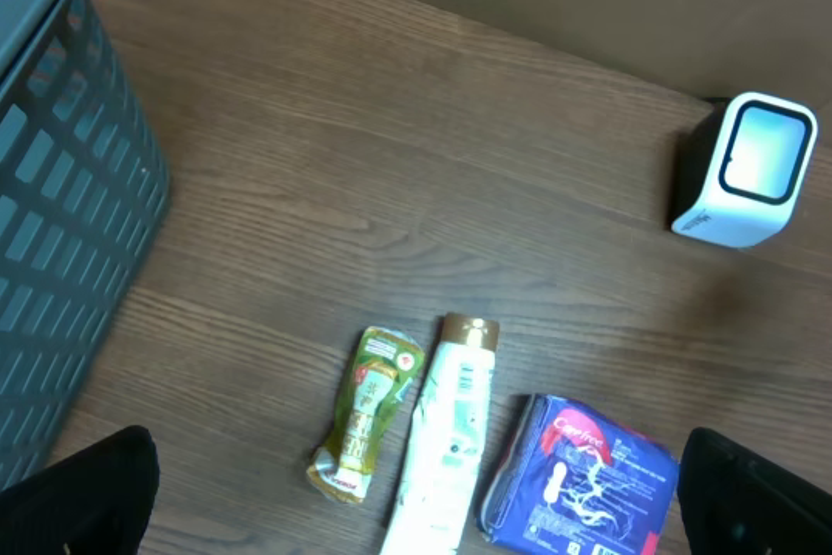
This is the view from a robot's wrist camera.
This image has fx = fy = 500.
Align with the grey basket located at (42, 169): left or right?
left
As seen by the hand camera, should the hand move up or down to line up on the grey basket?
up
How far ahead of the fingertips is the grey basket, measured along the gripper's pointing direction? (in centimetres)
17.9
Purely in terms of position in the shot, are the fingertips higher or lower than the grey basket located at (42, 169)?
lower
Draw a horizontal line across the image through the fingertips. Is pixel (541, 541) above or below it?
below
